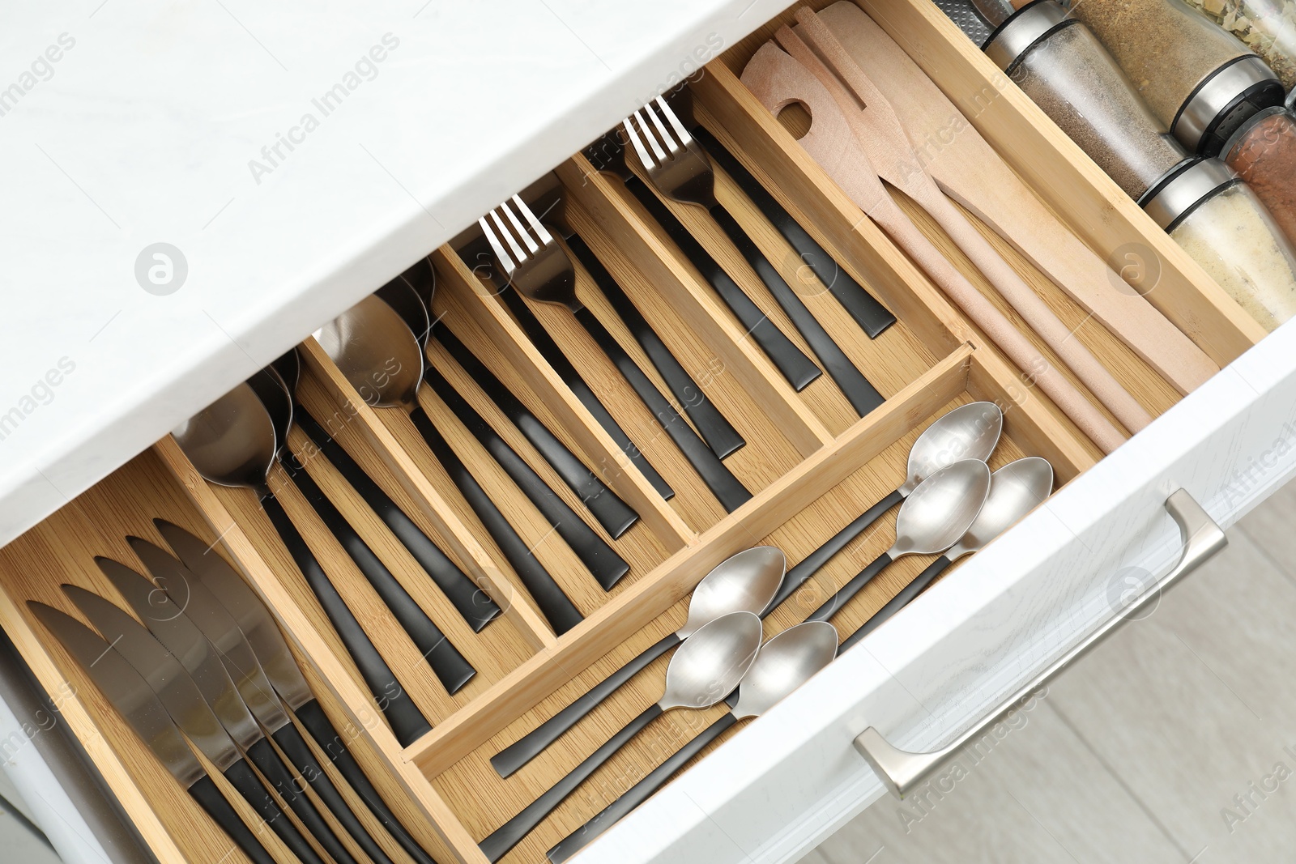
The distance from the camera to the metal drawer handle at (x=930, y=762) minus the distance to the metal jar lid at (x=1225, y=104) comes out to -14.0cm.
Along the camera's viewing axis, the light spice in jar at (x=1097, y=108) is 69.1cm out.
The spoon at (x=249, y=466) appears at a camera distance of 68.7cm.
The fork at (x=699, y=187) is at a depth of 73.6cm.
